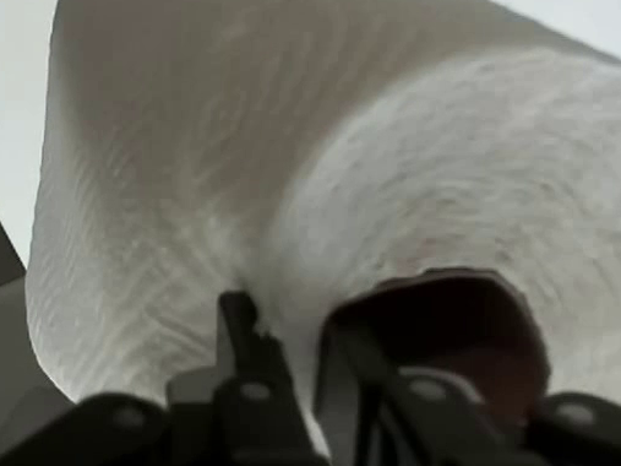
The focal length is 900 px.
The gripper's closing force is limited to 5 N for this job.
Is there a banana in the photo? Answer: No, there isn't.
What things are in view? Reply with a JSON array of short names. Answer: ["white paper roll", "roll's hollow core", "black gripper"]
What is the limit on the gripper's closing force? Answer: 5 N
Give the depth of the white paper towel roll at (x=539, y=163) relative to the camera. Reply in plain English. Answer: Estimated at 167 millimetres.
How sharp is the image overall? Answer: The image is soft and somewhat blurry, especially around the dark gripper at the bottom.
